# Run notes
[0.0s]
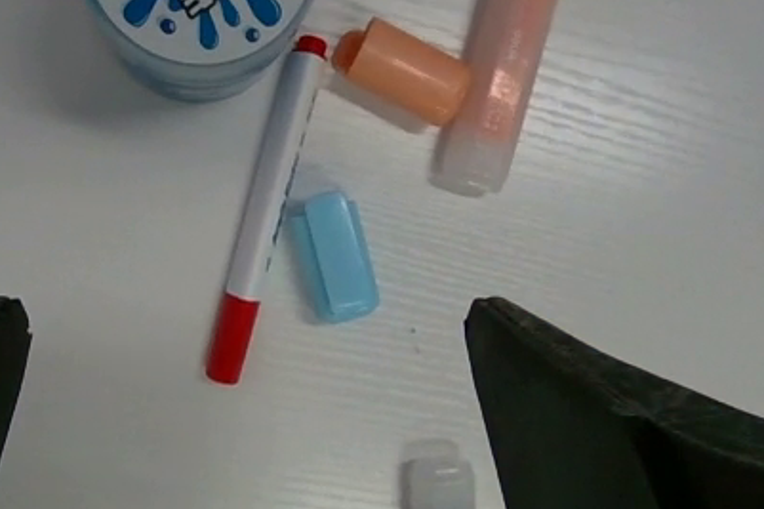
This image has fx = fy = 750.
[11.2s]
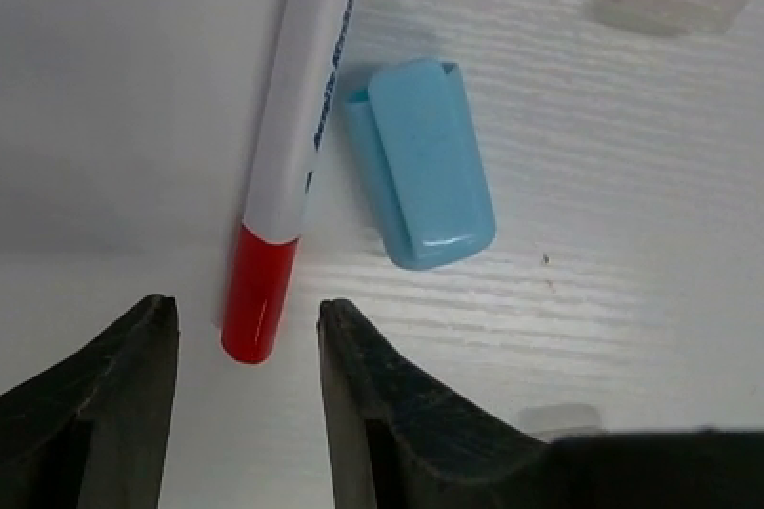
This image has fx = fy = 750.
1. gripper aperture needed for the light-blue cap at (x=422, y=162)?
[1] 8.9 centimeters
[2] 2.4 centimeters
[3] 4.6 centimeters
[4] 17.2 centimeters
[2] 2.4 centimeters
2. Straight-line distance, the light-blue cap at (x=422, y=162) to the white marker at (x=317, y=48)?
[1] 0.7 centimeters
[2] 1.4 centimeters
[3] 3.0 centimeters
[3] 3.0 centimeters
